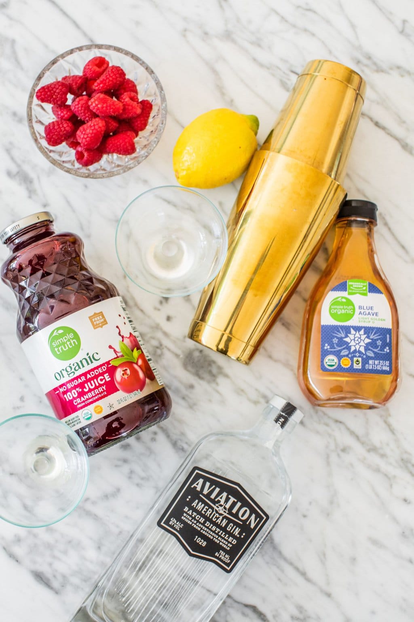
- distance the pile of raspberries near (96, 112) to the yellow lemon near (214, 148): 11.3 centimeters.
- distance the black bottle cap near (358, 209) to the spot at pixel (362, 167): 7.2 centimeters.
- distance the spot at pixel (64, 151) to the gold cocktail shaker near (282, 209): 22.2 centimeters.
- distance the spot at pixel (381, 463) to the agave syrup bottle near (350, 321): 16.0 centimeters.
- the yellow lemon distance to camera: 69.7 centimeters.
